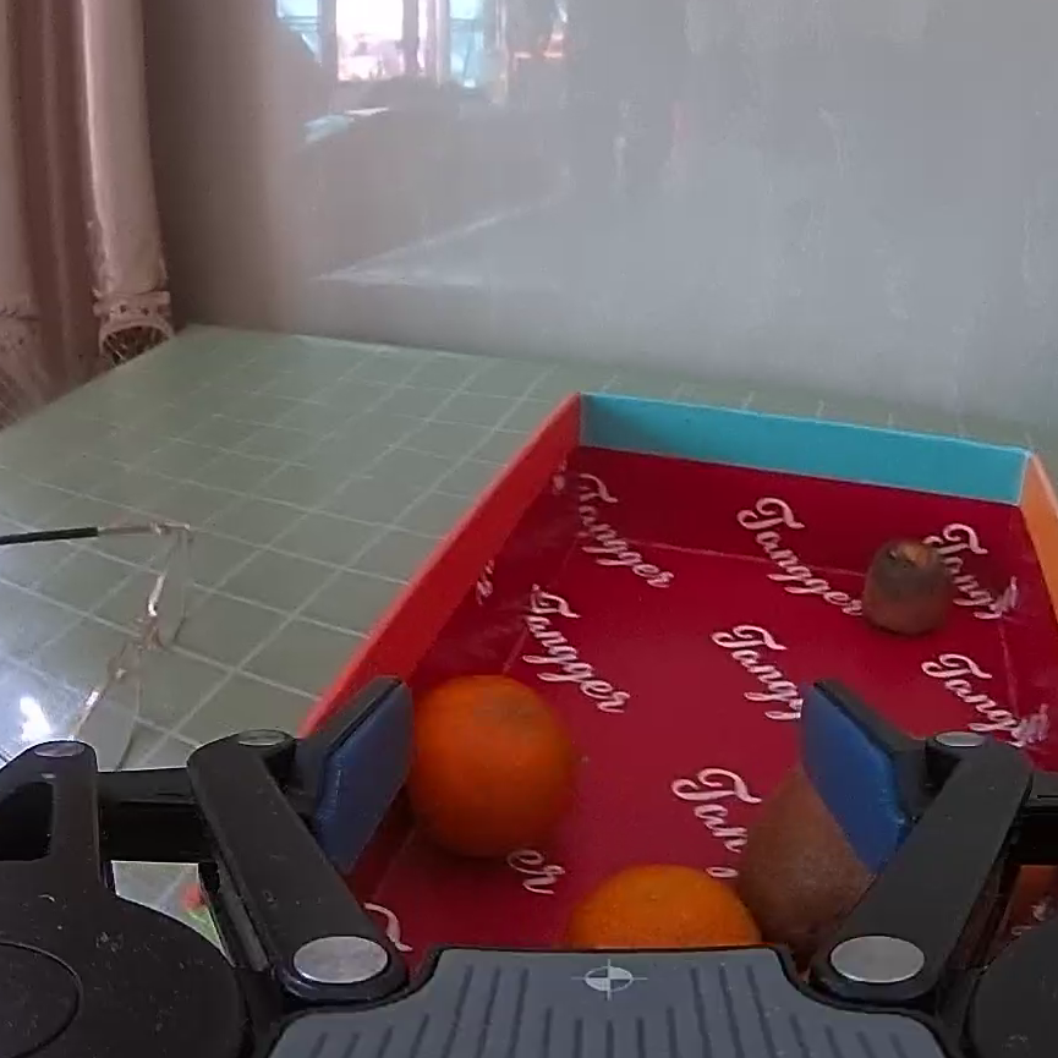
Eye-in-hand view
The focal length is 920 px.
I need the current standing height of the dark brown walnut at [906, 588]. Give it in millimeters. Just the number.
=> 27
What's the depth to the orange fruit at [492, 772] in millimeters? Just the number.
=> 182
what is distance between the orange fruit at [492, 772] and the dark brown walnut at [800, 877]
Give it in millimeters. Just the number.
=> 66
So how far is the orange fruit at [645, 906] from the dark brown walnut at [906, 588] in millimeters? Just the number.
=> 159
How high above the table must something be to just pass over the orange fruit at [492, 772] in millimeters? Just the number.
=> 45
